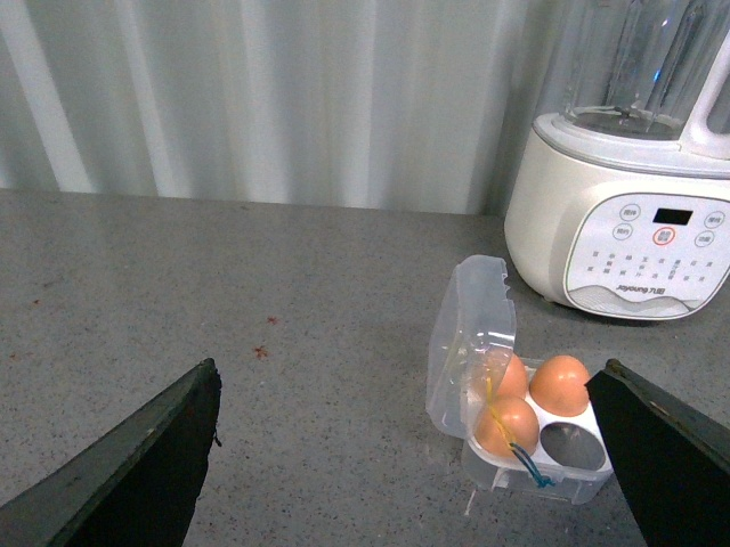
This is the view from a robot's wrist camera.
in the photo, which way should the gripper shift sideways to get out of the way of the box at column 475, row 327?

left

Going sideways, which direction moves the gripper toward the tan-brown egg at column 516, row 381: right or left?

right

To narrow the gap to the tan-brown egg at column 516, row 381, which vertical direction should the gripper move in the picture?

down

